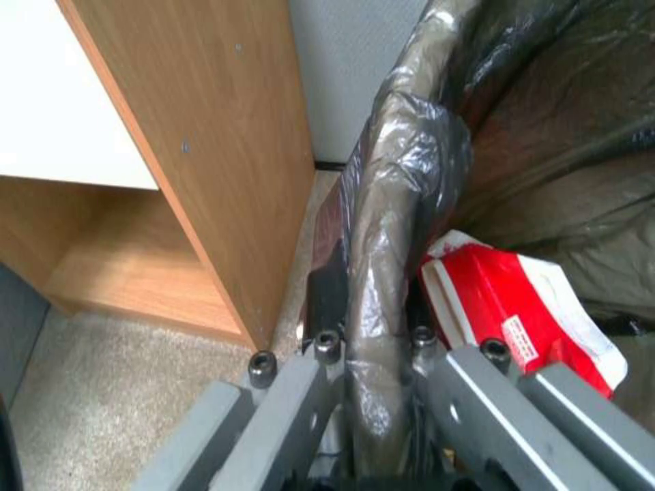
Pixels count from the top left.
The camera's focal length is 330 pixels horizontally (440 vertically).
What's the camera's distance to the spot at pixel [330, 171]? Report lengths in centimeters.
Around 63.4 cm.
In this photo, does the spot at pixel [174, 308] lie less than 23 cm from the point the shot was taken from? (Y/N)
N.
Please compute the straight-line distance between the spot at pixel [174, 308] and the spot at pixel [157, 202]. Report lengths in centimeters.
15.9 cm or so.
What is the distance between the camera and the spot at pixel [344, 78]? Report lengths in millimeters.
That's 510 mm.
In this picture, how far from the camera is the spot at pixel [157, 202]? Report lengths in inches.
I'd say 20.4 in.
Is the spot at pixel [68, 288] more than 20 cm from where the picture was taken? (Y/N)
Y.
